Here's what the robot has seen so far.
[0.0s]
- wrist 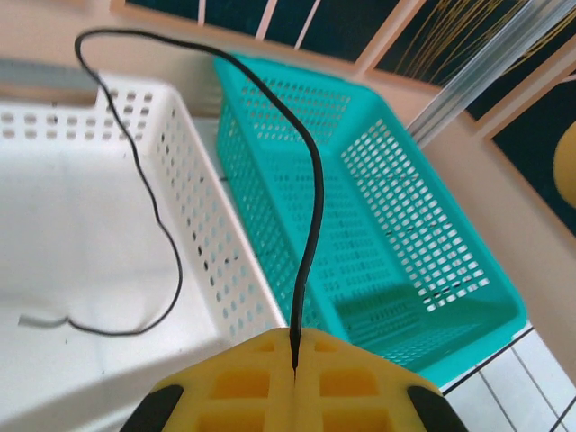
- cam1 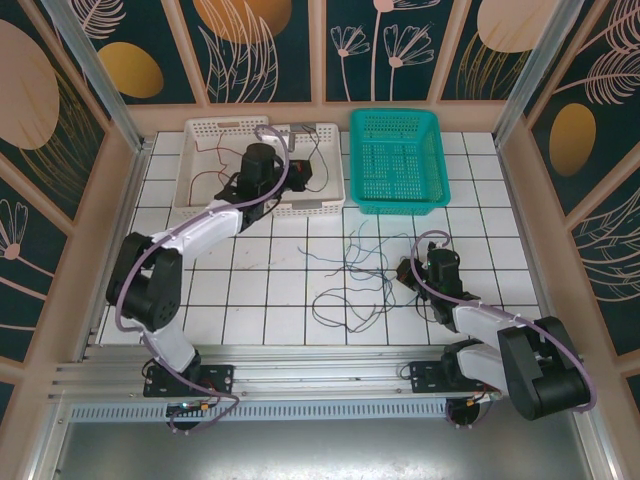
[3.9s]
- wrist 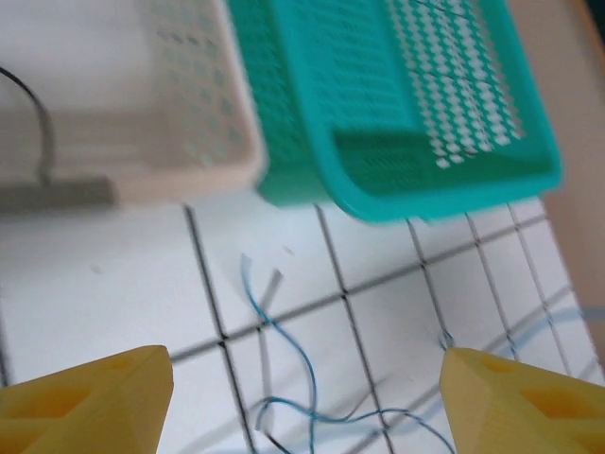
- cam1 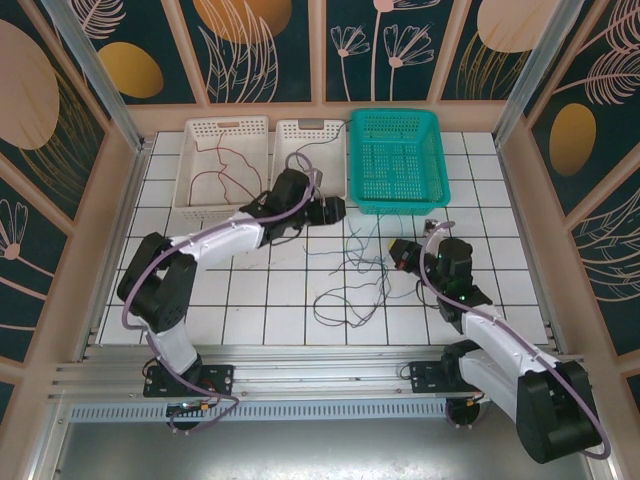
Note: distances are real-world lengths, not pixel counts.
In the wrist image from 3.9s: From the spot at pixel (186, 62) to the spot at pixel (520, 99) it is 10.7 inches.
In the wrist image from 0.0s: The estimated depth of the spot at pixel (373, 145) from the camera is 19.5 inches.
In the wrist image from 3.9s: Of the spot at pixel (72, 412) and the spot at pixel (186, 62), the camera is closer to the spot at pixel (72, 412).
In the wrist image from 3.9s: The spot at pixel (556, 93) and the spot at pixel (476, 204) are 17.8 inches apart.
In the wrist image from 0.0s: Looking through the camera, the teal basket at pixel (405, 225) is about 17.9 inches away.
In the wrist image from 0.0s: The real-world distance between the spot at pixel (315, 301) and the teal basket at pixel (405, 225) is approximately 10.1 inches.
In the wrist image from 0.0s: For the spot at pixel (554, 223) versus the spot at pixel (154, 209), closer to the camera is the spot at pixel (154, 209).
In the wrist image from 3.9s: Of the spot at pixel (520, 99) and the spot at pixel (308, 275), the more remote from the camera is the spot at pixel (520, 99).
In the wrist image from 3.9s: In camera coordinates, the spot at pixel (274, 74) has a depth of 7.2 inches.
